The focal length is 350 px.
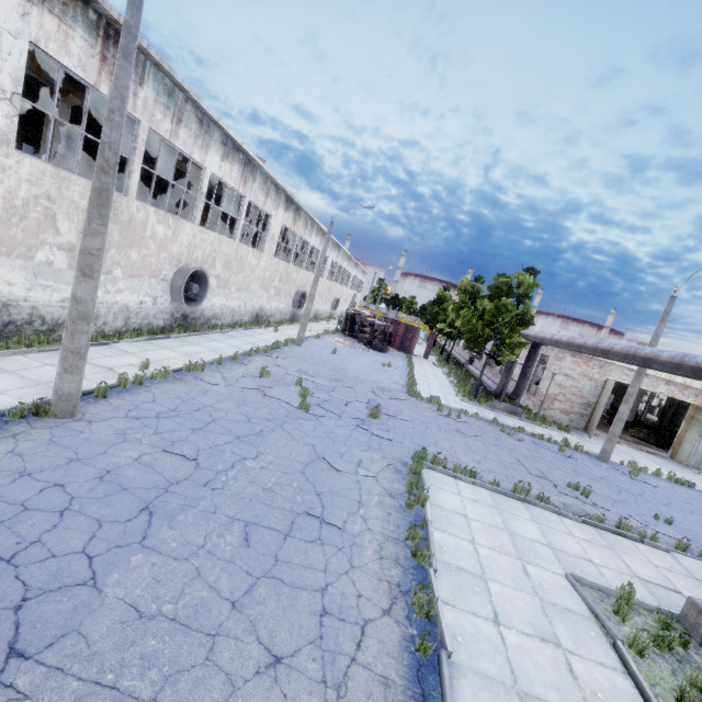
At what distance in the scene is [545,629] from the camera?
5758 mm

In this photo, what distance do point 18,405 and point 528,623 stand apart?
34.6 ft

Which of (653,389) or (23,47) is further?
(653,389)

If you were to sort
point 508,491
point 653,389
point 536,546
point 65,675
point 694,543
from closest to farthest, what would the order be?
point 65,675 → point 536,546 → point 508,491 → point 694,543 → point 653,389

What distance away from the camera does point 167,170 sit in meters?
30.4

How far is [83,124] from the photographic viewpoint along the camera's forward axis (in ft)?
34.9

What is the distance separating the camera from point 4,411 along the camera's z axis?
7.08 m

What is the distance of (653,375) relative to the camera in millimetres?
22922

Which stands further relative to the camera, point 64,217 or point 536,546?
point 64,217

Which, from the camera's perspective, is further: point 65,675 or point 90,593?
point 90,593

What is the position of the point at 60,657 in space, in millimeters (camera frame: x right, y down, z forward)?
(-2933, 3100, 3549)

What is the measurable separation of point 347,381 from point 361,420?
214 inches

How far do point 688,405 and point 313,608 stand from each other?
3457 cm

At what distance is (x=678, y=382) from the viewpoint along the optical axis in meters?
22.5

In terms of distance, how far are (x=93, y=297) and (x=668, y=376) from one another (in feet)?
98.7

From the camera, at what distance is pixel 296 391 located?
14281 millimetres

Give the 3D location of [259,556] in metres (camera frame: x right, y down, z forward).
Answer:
(-1.44, 3.24, 5.52)

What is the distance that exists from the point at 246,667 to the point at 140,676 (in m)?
1.06

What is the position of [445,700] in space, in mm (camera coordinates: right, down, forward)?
(1112, 4094, 4113)

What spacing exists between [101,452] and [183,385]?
15.2 ft

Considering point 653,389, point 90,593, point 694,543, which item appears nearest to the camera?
point 90,593

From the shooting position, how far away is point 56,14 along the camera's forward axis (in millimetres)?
9023

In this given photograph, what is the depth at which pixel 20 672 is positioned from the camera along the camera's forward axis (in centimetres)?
334
